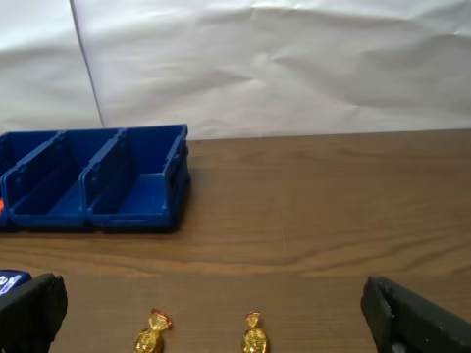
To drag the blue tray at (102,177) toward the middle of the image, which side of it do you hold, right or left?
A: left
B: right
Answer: B: right
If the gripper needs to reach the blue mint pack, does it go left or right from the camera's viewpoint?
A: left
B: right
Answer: A: left
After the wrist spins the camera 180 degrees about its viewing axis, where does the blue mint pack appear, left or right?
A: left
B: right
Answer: B: right
